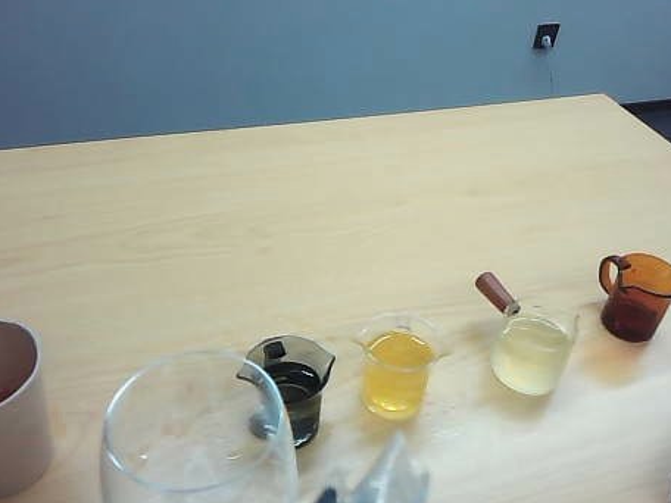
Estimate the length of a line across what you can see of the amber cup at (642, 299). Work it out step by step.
Real span ≈ 7.9 cm
Opposite edges: (642, 253), (642, 340)
Apparent span = 340 − 253 = 87 px
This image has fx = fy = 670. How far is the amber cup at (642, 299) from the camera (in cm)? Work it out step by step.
Distance = focal length × real span / apparent span = 670 × 7.9 / 87 = 60.8 cm
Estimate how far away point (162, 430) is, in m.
0.263
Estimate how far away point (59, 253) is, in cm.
59.5
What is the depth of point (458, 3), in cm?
207.0
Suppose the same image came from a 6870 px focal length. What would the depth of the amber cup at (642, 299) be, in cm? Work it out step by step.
Distance = focal length × real span / apparent span = 6870 × 7.9 / 87 = 623.8 cm
